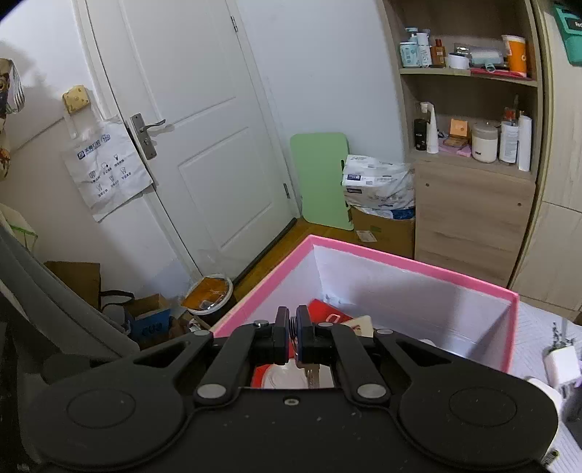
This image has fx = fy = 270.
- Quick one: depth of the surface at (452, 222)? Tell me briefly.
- The surface at (452, 222) has a depth from the camera of 90.4 cm.
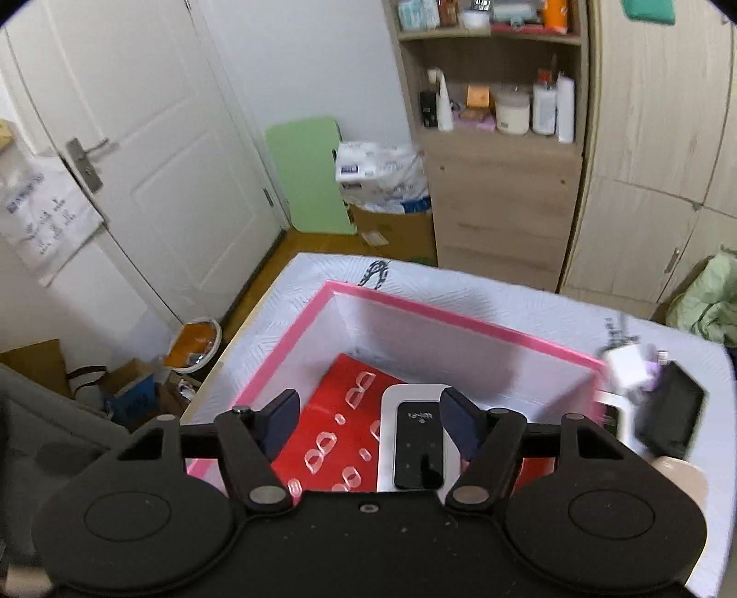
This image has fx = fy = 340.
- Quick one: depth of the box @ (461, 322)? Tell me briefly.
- The box @ (461, 322) has a depth from the camera of 23.3 cm.
